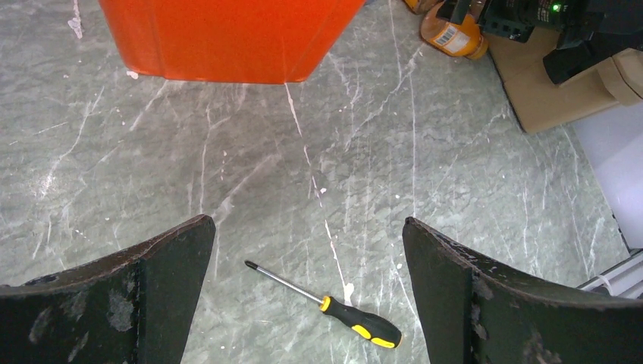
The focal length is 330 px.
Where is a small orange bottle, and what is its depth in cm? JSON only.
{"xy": [459, 39], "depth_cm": 54.8}
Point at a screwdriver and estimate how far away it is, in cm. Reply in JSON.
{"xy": [371, 325], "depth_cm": 36.7}
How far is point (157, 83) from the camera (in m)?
0.378
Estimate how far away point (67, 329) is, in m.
0.064
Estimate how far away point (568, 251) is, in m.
0.563
